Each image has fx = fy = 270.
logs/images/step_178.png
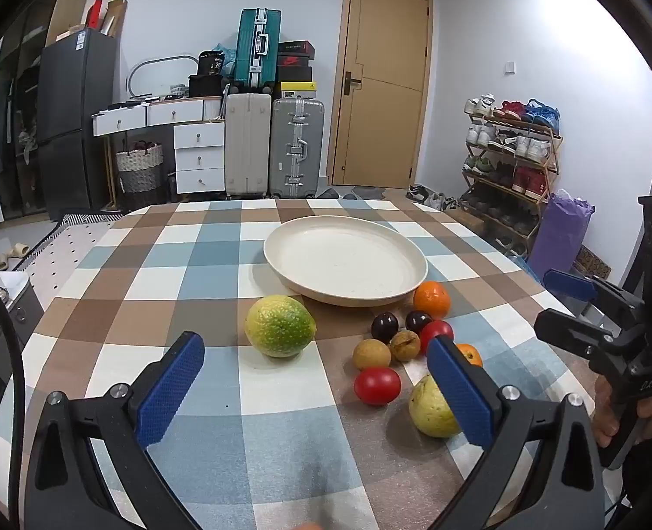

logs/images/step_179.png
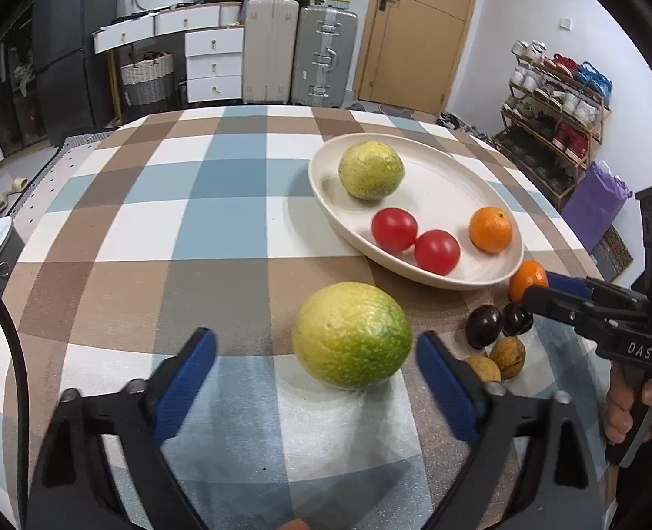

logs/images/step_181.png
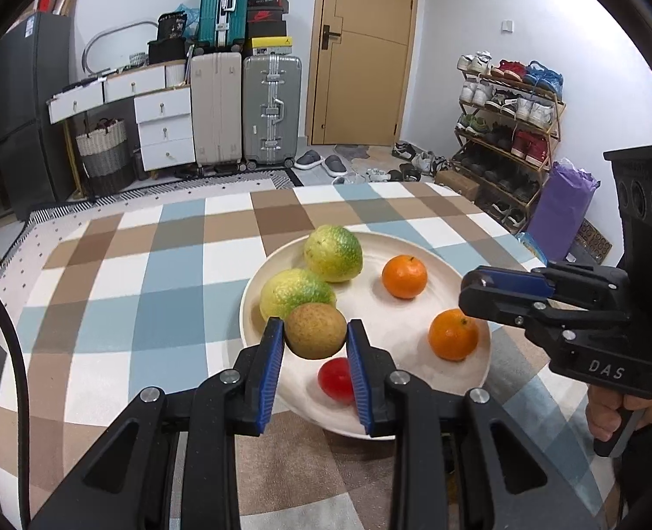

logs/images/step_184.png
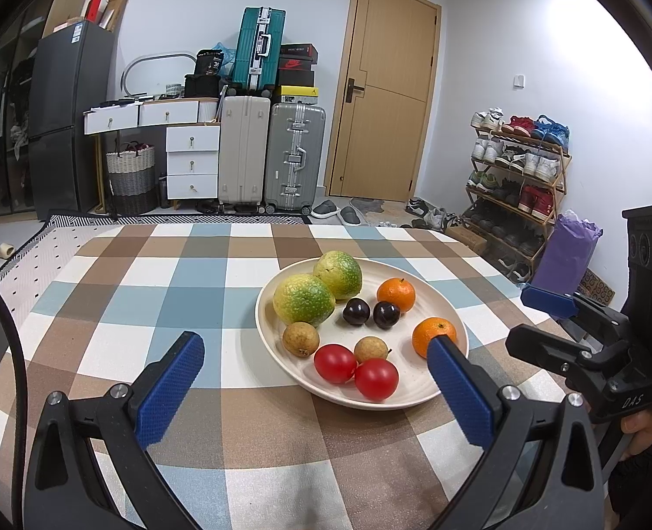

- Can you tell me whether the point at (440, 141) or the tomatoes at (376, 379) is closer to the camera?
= tomatoes at (376, 379)
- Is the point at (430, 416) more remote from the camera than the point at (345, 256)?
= No
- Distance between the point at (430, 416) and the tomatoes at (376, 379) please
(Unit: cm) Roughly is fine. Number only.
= 7
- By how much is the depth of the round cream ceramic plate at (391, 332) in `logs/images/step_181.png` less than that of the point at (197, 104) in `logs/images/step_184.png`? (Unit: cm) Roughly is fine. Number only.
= 121
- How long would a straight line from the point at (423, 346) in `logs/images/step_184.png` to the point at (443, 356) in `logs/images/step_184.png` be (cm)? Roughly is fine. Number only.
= 17
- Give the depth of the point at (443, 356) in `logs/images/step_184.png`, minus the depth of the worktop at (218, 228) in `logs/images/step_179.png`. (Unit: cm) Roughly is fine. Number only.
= -11
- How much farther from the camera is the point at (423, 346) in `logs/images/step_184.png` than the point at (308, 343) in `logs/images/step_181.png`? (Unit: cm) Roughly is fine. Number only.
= 12
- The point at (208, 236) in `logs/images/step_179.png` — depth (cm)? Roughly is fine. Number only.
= 20
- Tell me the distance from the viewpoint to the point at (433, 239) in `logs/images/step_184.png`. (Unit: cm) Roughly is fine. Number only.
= 57
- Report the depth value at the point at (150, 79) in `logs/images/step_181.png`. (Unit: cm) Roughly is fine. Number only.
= 114
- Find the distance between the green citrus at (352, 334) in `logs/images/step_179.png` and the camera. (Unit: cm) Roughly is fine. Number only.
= 11
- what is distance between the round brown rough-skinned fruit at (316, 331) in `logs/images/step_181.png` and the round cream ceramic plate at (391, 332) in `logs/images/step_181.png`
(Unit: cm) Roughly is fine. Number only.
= 13
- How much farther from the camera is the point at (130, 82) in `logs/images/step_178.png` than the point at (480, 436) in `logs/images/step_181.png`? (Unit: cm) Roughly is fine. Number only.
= 144
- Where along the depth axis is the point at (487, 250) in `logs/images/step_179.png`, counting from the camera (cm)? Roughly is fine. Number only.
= 22
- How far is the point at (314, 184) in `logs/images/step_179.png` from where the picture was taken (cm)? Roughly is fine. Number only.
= 20
